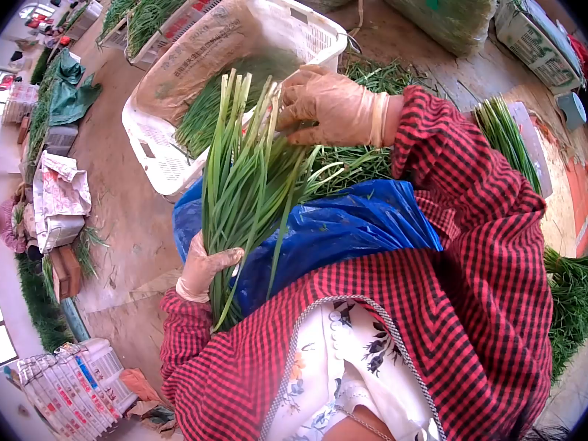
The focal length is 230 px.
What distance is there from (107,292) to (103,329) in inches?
17.42

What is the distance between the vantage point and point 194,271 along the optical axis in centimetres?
29.4

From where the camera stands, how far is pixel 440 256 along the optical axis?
262 mm

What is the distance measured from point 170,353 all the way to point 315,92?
0.431 meters

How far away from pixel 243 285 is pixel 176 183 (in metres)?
0.371

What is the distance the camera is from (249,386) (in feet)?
0.634

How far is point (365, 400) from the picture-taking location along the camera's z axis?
0.457 ft

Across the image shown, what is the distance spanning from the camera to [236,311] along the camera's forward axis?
1.325 feet

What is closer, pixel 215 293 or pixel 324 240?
pixel 215 293

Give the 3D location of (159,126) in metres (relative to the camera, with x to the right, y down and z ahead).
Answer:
(-0.542, -0.382, 0.735)

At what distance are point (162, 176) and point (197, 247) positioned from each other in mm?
394

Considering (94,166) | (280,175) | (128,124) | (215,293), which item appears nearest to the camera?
(280,175)

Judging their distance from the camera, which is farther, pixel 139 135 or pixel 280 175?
pixel 139 135

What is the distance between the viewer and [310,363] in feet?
0.666

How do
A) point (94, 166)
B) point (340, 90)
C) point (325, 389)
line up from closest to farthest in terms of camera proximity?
point (325, 389)
point (340, 90)
point (94, 166)

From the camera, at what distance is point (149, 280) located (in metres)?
0.995

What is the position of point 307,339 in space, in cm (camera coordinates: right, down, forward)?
(1.5, 13.3, 22.6)

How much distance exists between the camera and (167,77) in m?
0.600

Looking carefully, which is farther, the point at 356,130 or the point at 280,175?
the point at 280,175

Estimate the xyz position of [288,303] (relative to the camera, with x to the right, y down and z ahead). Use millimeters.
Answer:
(-6, 98, 254)

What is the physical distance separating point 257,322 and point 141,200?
106.8cm

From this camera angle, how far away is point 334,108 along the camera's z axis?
0.199 m

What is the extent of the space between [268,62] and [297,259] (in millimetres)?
800
